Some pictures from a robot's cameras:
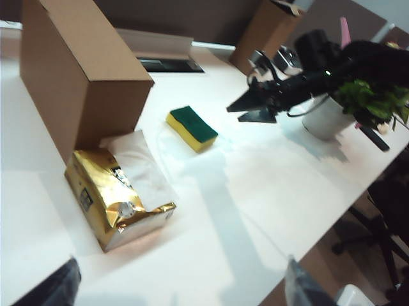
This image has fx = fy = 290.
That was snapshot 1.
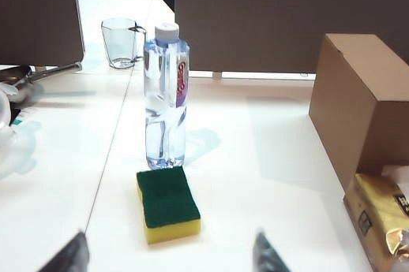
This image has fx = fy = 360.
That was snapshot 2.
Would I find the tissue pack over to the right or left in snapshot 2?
Right.
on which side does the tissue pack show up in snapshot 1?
Left.
